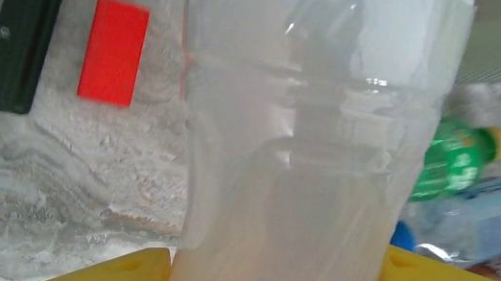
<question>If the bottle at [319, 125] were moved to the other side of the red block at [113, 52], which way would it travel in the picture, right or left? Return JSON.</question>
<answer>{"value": "left"}</answer>
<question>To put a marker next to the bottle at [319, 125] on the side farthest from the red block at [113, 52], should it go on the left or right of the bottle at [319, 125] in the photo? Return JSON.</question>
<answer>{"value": "right"}</answer>
